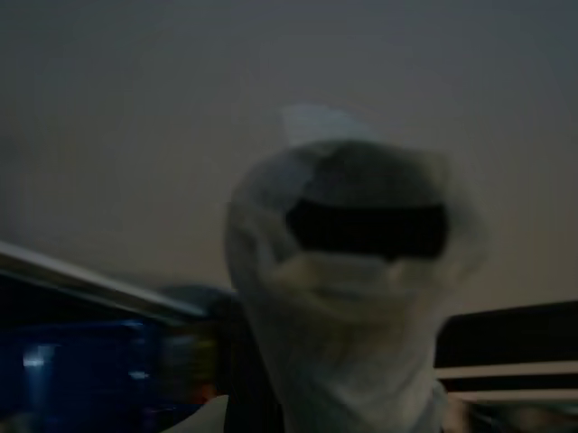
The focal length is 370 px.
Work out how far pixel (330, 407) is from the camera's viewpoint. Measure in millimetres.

Looks like 73 mm.

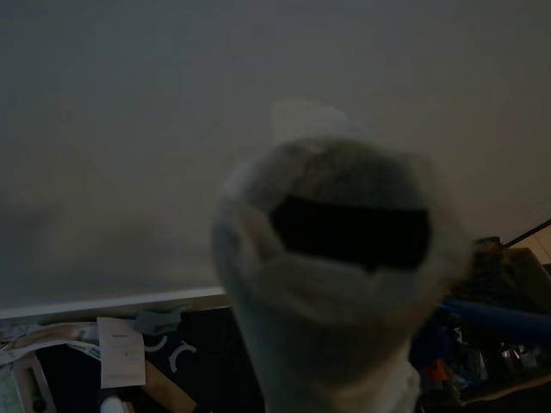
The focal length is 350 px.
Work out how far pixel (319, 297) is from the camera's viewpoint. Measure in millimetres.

Looks like 110 mm.

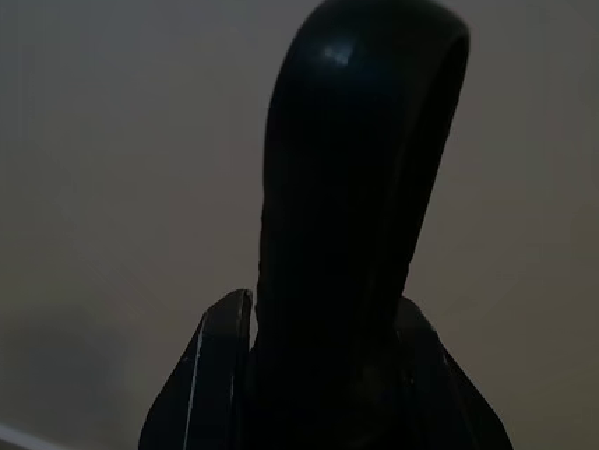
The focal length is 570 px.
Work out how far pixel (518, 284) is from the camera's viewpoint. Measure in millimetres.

Looks like 416 mm.

